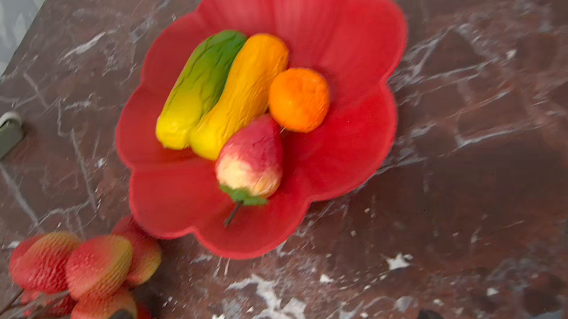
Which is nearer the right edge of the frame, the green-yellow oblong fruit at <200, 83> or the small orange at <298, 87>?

The small orange.

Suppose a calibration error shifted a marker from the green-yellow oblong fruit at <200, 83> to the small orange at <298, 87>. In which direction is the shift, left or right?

Right.

